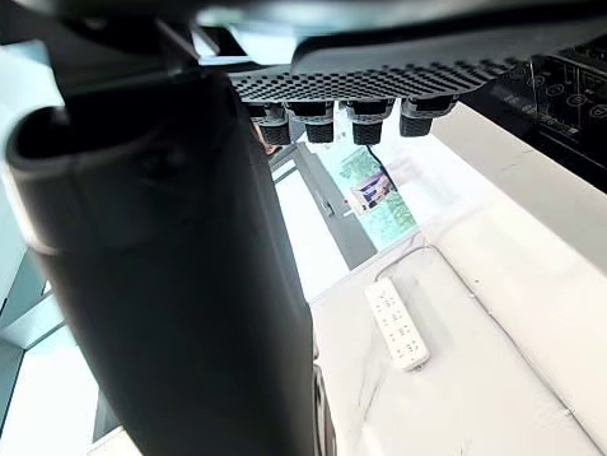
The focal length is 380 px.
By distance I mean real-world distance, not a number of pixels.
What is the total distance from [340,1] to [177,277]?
39mm

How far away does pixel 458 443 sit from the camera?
2.204 feet

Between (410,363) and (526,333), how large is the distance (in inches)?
9.77

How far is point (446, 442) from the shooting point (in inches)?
26.93

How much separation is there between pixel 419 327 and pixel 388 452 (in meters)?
0.246

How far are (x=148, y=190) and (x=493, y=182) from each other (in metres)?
0.281

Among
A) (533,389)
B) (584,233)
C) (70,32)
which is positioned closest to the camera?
(70,32)

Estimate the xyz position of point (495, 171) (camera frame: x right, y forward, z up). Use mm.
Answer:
(145, 279, 43)

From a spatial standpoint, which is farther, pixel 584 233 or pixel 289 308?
pixel 584 233

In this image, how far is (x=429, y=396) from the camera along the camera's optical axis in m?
0.742

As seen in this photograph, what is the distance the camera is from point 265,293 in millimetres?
59

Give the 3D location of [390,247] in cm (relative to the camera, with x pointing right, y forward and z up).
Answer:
(22.9, 100.3, -5.3)

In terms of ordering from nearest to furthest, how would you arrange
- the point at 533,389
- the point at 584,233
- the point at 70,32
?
the point at 70,32
the point at 584,233
the point at 533,389

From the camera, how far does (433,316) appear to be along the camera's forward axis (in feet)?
2.723

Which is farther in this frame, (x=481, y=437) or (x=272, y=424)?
(x=481, y=437)

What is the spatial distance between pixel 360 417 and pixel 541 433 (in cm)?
33.2

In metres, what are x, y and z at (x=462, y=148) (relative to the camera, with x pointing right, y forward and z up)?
(0.133, 0.310, 0.066)

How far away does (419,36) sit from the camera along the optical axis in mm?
48

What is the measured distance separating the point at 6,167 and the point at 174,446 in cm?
4.6

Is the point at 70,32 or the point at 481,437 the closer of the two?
the point at 70,32

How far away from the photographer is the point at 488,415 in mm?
669

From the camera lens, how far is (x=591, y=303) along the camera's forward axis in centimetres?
24.5

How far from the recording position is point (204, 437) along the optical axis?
63 millimetres
